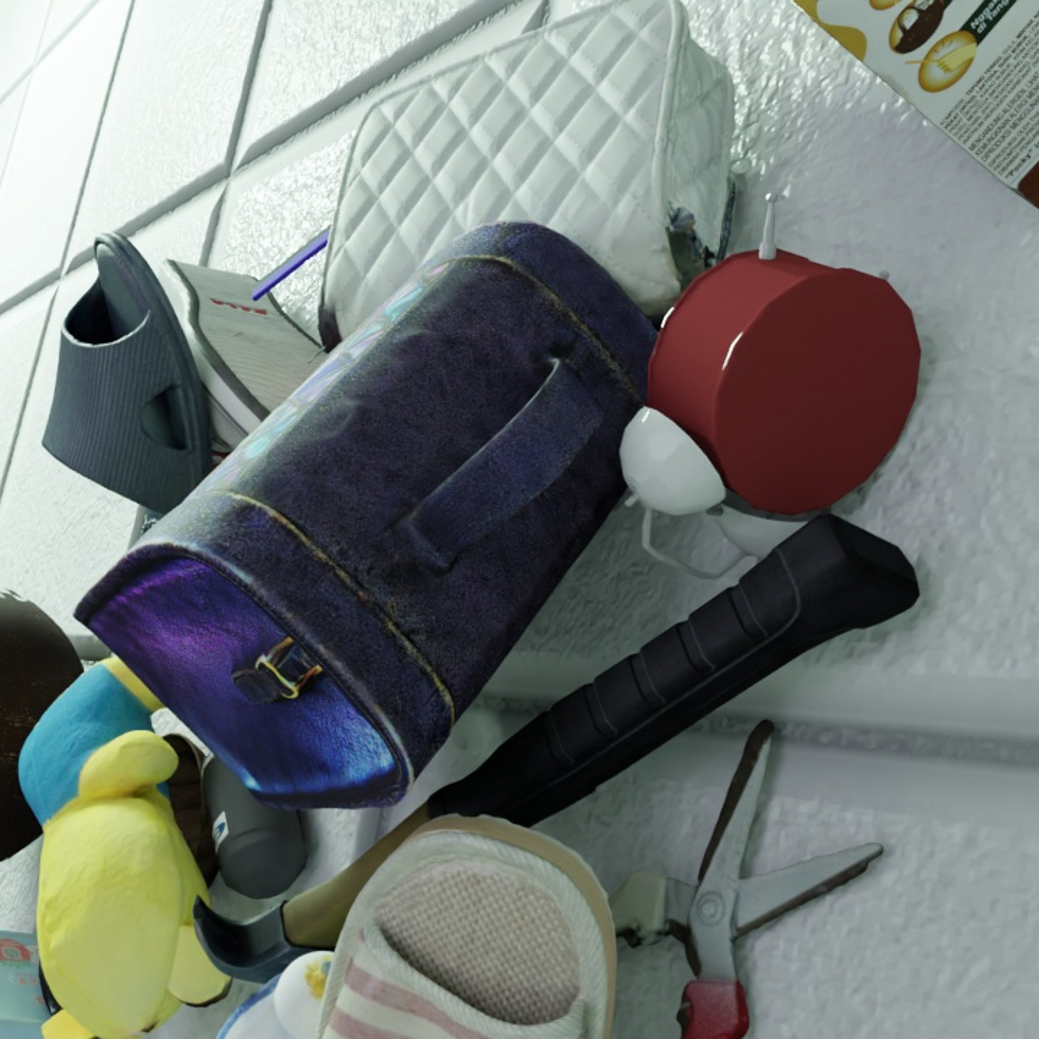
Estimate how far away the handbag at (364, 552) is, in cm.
51.4
